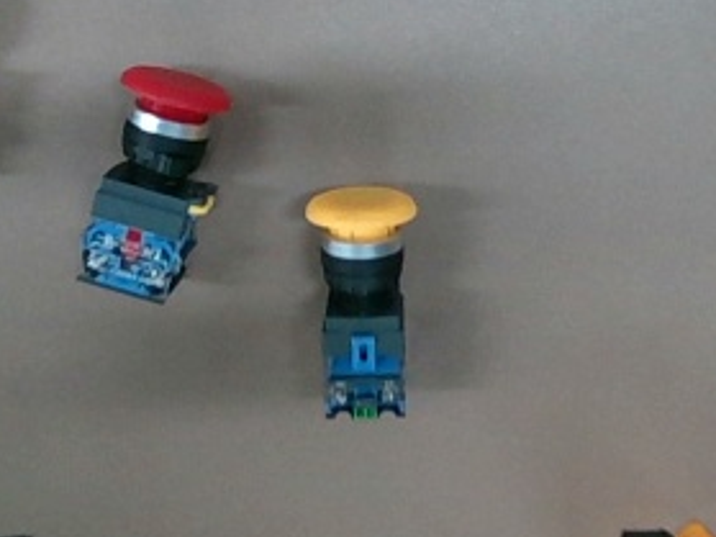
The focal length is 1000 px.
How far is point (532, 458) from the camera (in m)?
0.393
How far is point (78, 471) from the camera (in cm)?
39.4
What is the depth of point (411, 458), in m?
0.393
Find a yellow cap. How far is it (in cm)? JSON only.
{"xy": [363, 211], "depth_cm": 34.2}
